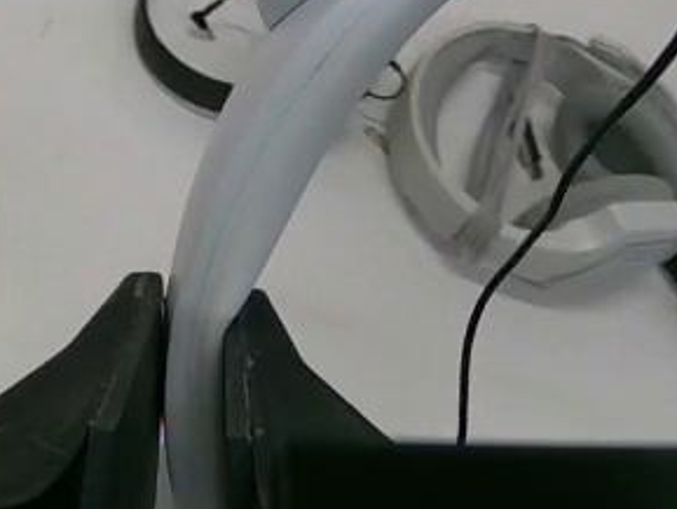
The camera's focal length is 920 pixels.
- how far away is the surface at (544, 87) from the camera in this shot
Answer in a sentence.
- The distance from the camera to the surface at (544, 87) is 70 centimeters.
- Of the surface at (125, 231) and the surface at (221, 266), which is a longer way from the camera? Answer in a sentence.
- As for the surface at (125, 231) and the surface at (221, 266), the farther away is the surface at (125, 231).
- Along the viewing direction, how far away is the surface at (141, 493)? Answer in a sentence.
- The surface at (141, 493) appears at a camera distance of 11 centimeters.
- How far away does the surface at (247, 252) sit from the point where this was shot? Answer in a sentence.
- Measured from the camera, the surface at (247, 252) is 13 centimeters away.
